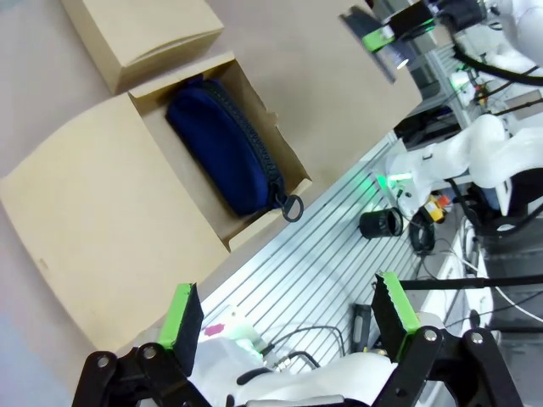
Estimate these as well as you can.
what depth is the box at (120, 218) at 0.316 metres
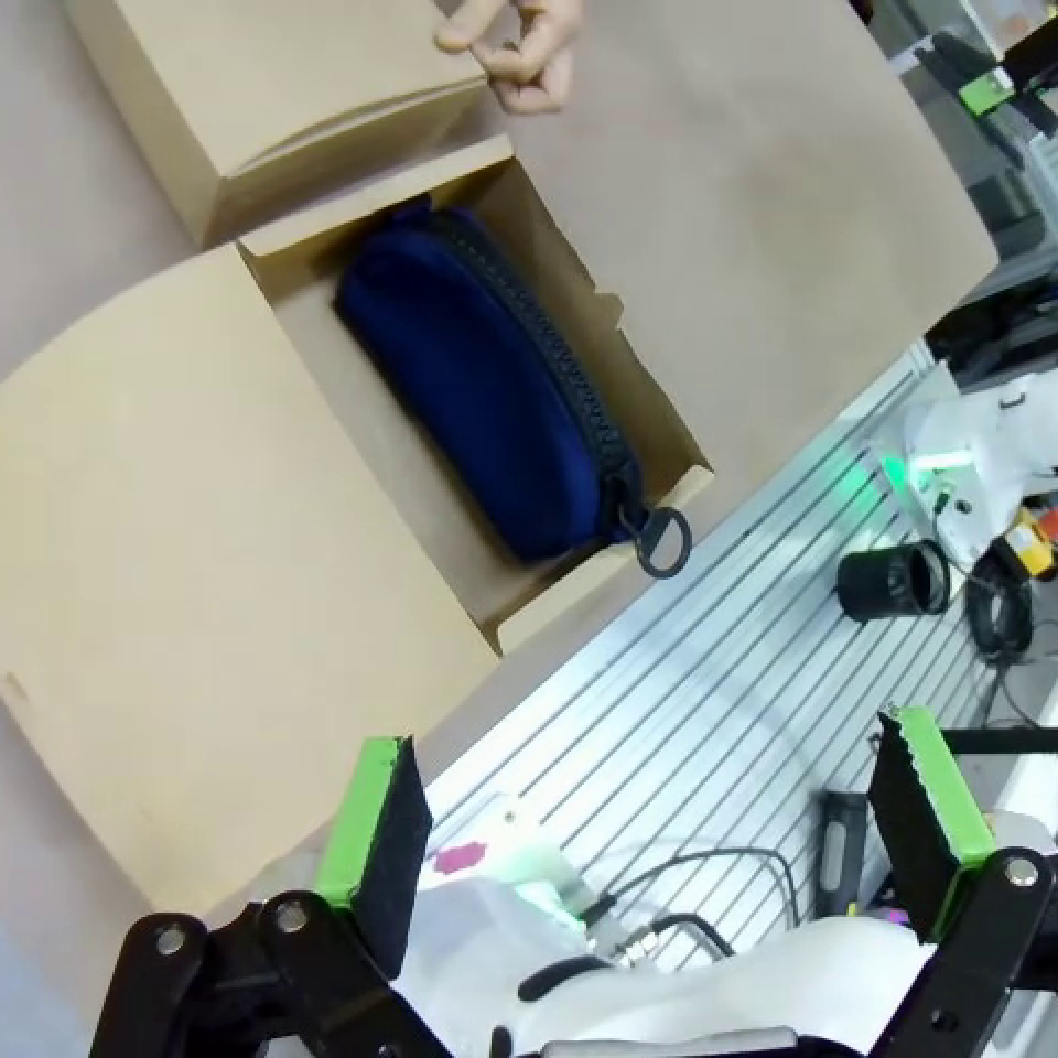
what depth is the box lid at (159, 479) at 0.308 metres
